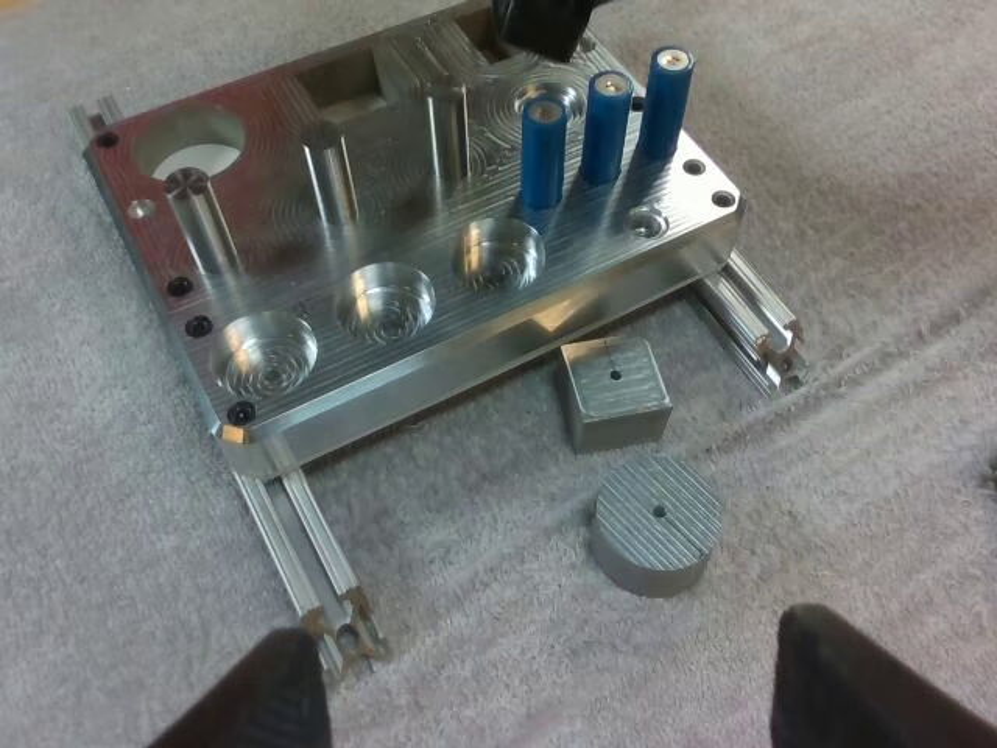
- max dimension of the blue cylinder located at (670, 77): 1.9 in
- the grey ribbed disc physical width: 1.8 in
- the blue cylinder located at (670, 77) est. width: 0.7 in
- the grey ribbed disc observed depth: 14.3 in
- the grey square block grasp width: 1.7 in
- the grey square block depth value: 15.5 in
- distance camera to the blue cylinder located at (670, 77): 15.4 in
